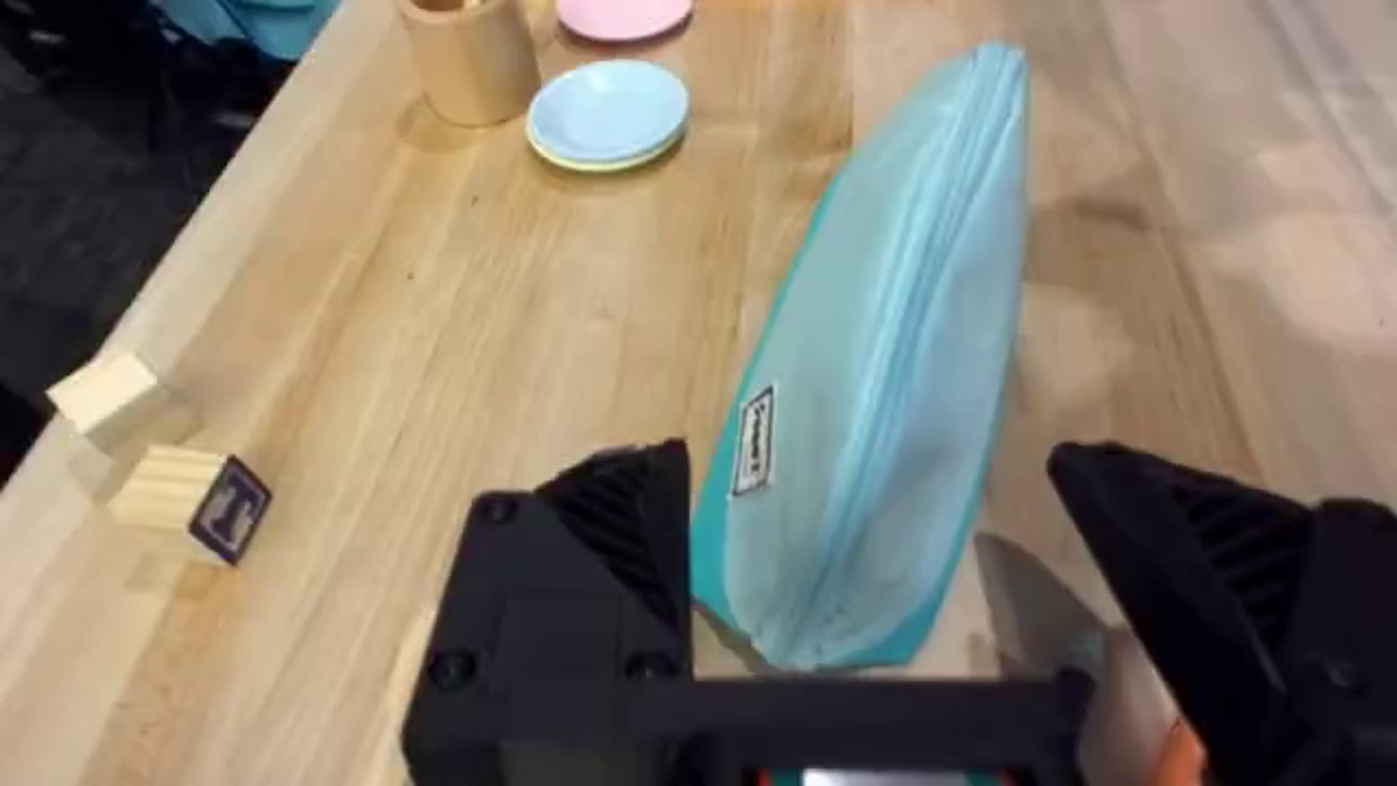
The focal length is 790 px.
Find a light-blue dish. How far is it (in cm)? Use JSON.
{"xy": [607, 110], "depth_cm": 39.8}
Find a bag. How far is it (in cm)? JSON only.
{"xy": [852, 457], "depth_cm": 17.8}
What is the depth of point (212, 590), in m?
0.268
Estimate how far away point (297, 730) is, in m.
0.240
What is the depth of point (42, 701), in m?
0.250
